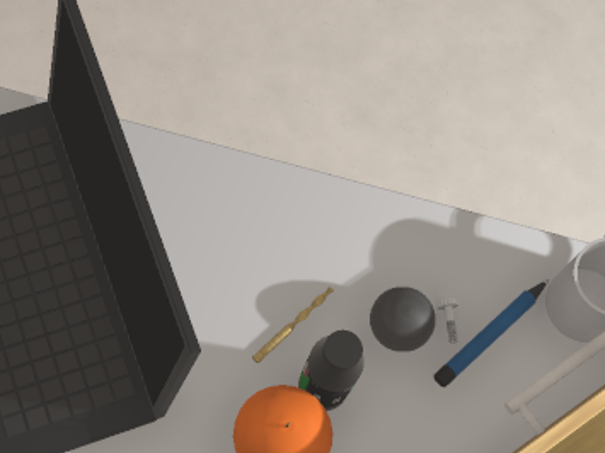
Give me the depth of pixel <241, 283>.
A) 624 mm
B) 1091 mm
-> B
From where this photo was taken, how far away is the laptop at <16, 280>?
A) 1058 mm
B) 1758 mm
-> A
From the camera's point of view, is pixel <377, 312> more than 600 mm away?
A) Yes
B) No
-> A
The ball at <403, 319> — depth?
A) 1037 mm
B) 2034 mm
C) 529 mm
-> A
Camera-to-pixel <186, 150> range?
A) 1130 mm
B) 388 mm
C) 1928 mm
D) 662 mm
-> A
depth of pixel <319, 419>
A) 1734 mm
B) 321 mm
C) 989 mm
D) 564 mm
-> C
